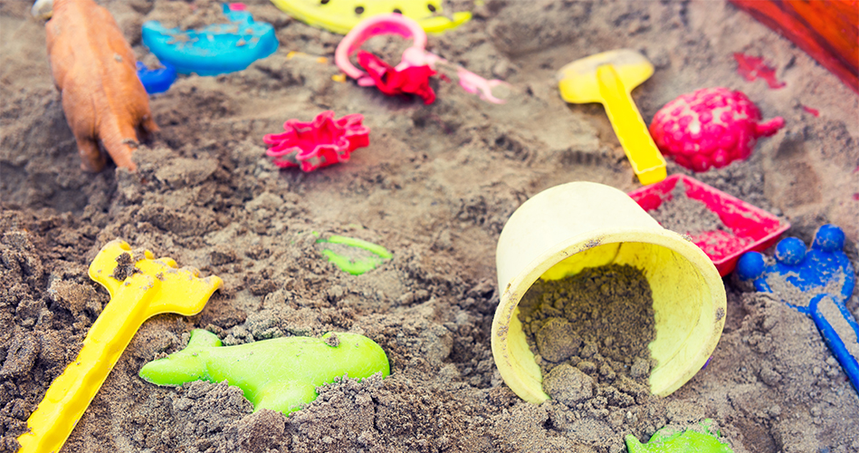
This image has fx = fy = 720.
the yellow sand scoop at column 617, row 103 camera distance - 58 cm
closer to camera (the blue plastic toy at column 816, row 286 vs the pink ring toy at column 408, row 54) - the blue plastic toy
nearer to lens (the red sand toy at column 729, row 213 / the plastic sand toy at column 271, row 366) - the plastic sand toy
measured depth of the spot at pixel column 640, row 170 - 53 cm
farther from viewpoint the spot at pixel column 352, row 358 vs the spot at pixel column 164, row 198 - the spot at pixel column 164, row 198
the spot at pixel column 427, row 209 camera distance - 51 cm
